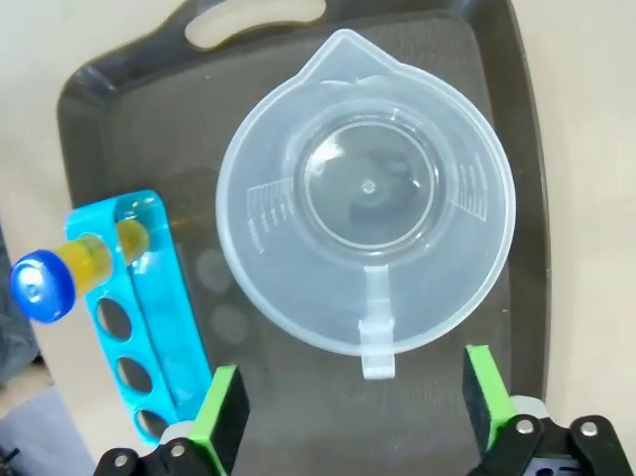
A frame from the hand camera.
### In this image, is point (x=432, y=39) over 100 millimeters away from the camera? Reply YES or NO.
YES

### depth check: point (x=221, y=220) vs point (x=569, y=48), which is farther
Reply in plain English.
Point (x=569, y=48).

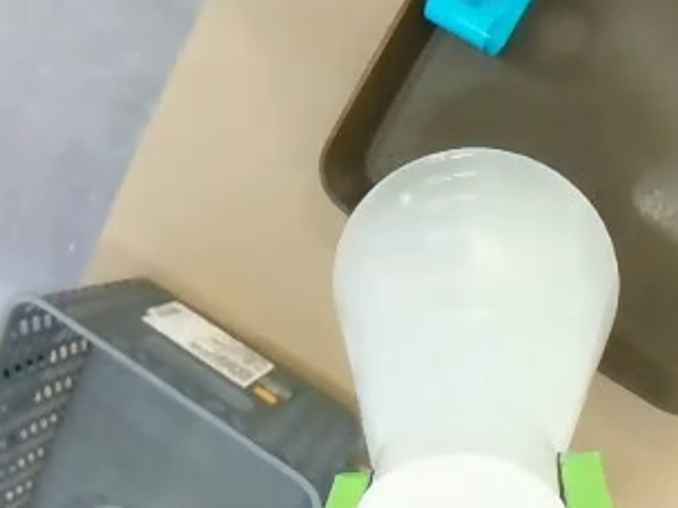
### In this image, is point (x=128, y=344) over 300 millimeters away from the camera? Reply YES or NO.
YES

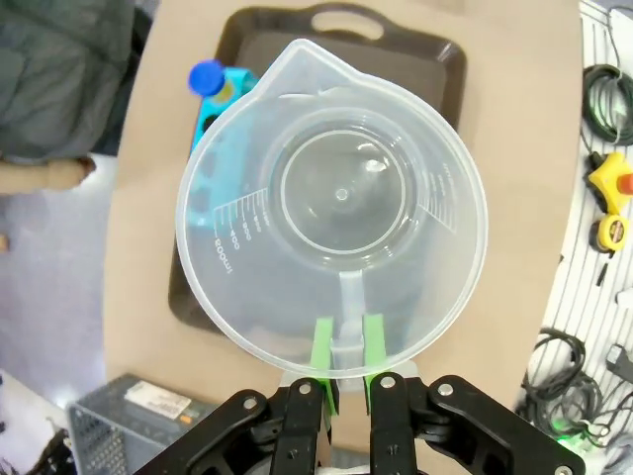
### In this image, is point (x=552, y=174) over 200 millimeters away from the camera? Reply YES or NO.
YES

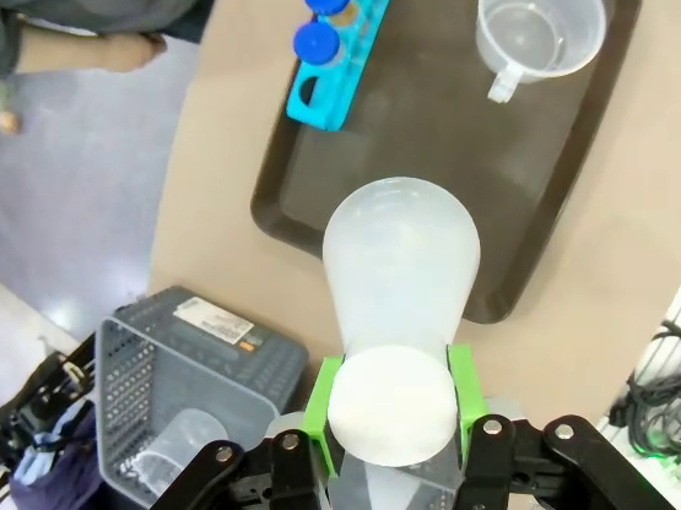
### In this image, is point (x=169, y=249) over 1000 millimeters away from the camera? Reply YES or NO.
NO

